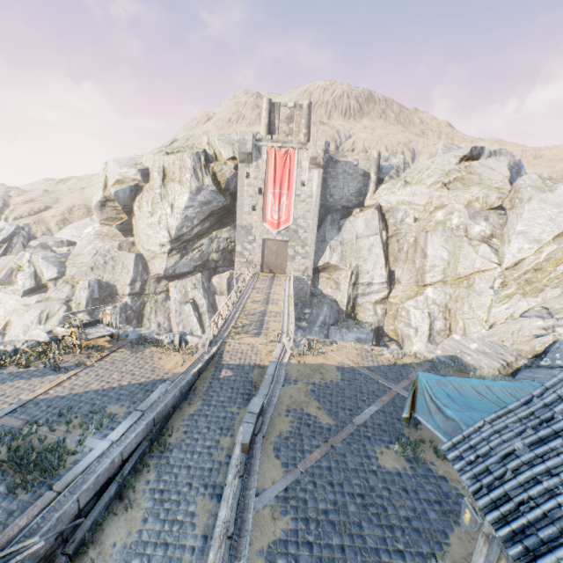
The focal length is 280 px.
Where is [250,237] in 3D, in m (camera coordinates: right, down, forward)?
(-3.54, -4.94, 31.91)

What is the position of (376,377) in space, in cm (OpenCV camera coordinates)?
(437, 441, 1288)

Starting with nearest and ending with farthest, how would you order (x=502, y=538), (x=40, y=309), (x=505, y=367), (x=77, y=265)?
(x=502, y=538), (x=505, y=367), (x=40, y=309), (x=77, y=265)

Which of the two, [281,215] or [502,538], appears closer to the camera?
[502,538]

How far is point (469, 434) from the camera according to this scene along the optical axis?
176 inches

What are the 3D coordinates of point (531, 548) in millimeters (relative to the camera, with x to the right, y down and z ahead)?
(2771, 2956, 3117)

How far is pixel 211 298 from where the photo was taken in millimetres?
32906

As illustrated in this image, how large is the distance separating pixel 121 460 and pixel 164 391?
271 cm

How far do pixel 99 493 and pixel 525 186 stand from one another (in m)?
32.9

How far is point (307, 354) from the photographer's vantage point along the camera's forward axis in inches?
575

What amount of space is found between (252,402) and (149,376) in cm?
485

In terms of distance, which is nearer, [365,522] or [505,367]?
[365,522]

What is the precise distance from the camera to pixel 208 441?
9.95m

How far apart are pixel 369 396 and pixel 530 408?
26.2ft

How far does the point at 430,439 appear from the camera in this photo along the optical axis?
9305mm

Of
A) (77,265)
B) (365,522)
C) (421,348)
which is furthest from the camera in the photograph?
(77,265)

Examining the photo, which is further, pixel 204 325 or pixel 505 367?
pixel 204 325

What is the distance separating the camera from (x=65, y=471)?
740 centimetres

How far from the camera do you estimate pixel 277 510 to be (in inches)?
269

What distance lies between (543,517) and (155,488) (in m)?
9.25

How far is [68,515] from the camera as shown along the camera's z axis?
654 centimetres

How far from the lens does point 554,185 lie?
21.8m

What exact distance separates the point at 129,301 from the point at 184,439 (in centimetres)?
2543
